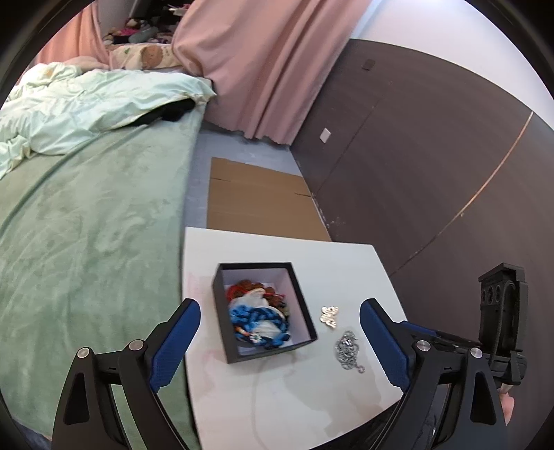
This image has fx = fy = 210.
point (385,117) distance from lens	84.5 centimetres.
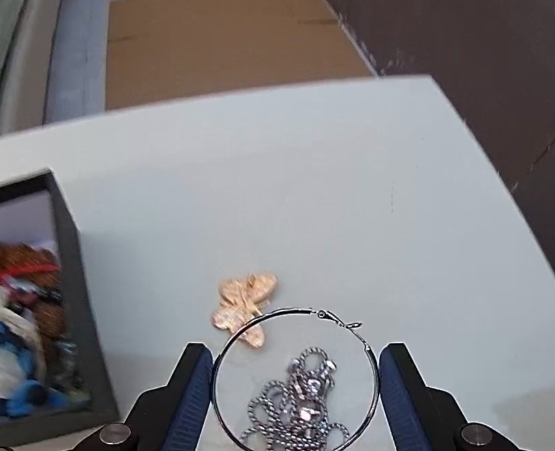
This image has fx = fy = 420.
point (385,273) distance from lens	23.8 centimetres.
